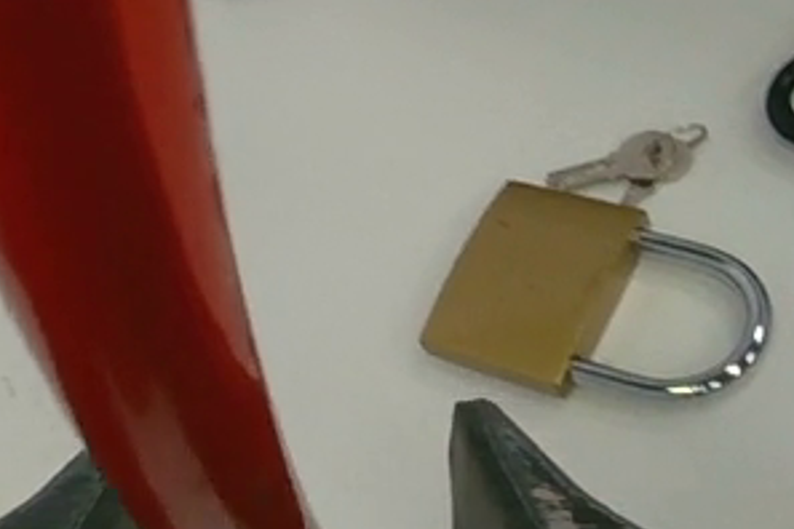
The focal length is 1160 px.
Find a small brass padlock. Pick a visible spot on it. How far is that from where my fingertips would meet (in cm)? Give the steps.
Where the fingertips would meet: pixel (312, 423), depth ≈ 14.9 cm
Small brass padlock: pixel (533, 287), depth ≈ 36.1 cm
Forward = object depth − fingertip depth = 36.1 − 14.9 = 21.2 cm
Right of the fingertips ≈ 6.6 cm
Down from the fingertips ≈ -1.6 cm
Total distance = √(forward² + right² + down²) = √(21.2² + 6.6² + (-1.6)²) = 22.3 cm
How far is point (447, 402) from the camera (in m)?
0.369
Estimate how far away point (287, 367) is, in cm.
40.2
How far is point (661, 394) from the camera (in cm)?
33.8
